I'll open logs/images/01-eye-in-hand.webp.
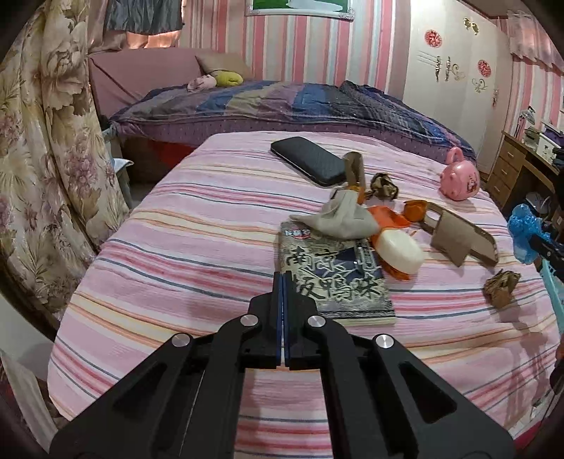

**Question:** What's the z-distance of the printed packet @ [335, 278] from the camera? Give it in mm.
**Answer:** about 169 mm

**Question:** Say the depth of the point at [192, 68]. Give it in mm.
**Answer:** about 1713 mm

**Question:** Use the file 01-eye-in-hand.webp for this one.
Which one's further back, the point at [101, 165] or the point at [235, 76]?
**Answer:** the point at [235, 76]

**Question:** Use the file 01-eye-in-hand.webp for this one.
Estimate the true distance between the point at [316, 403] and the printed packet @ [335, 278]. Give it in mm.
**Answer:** about 100 mm

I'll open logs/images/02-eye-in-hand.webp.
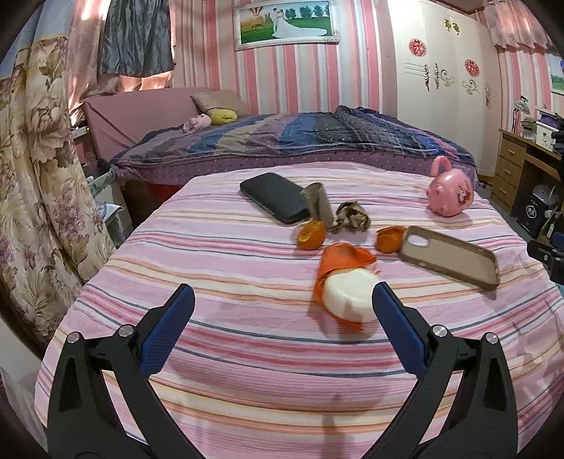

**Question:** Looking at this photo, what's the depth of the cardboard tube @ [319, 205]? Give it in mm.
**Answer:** about 279 mm

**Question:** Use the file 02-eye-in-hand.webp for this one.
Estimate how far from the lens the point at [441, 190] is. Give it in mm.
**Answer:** about 281 mm

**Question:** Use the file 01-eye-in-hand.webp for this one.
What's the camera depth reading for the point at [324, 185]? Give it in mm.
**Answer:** about 326 mm

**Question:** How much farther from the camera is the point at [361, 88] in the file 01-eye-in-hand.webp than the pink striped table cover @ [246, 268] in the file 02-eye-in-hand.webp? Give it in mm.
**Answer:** 1761 mm

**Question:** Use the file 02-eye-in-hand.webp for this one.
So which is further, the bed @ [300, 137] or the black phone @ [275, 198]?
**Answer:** the bed

